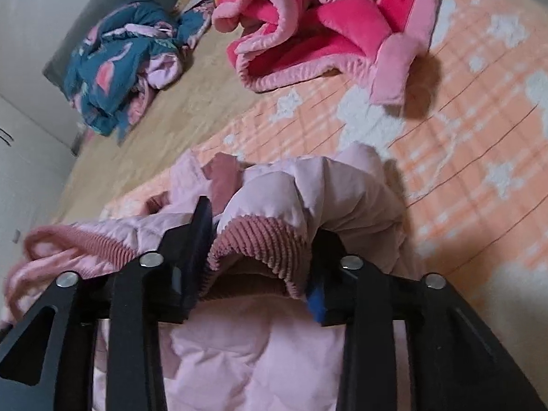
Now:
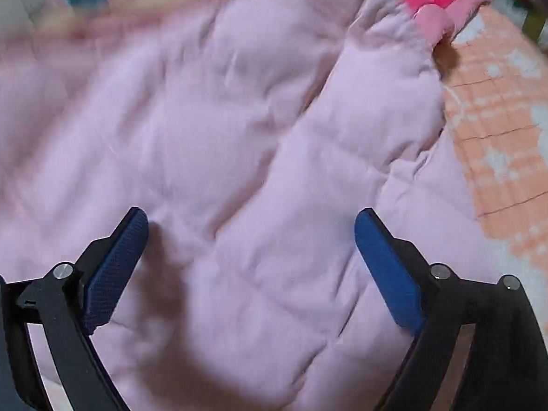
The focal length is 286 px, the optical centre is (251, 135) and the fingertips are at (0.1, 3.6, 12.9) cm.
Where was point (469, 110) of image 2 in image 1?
[461, 129]
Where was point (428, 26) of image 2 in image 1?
[389, 77]
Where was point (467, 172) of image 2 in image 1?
[467, 207]
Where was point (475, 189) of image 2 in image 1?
[478, 222]
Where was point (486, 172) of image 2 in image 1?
[489, 195]
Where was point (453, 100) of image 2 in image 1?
[444, 126]
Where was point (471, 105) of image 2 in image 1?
[462, 122]
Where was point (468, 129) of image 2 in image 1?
[463, 154]
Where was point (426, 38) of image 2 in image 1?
[389, 97]
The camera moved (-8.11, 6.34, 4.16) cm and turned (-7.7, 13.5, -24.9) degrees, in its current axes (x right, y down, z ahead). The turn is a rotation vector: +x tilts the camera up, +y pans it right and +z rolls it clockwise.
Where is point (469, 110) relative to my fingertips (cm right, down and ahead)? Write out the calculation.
Match in image 1: (461, 129)
Lens distortion: too large to triangulate
Depth by eye: about 22.6 cm
Right of the camera: about 22.0 cm
Down from the camera: about -2.6 cm
Offset = (right, down, depth) - fingertips = (22.0, -2.6, 22.6) - (0.1, 3.6, 12.9) = (21.9, -6.2, 9.7) cm
Between the fingers? no
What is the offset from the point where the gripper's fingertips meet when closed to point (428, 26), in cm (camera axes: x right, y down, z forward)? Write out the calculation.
Match in image 1: (389, 77)
Lens distortion: too large to triangulate
Depth by eye: about 23.7 cm
Right of the camera: about 18.2 cm
Down from the camera: about -11.3 cm
Offset = (right, down, depth) - fingertips = (18.2, -11.3, 23.7) - (0.1, 3.6, 12.9) = (18.1, -14.9, 10.8) cm
Between the fingers? no
